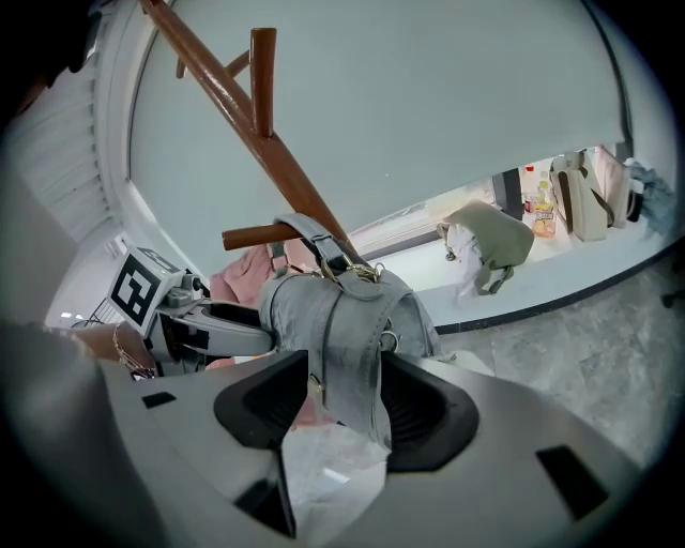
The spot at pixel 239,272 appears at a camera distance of 780 millimeters.
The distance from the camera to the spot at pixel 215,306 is 189 millimeters.
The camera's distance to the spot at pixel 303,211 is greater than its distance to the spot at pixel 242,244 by 31 millimeters.
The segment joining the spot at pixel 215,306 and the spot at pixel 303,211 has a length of 178 millimeters.
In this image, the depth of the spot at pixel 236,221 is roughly 845 millimeters.
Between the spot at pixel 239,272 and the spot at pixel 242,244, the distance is 806 millimeters.
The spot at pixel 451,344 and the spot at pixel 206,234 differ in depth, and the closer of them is the spot at pixel 451,344.
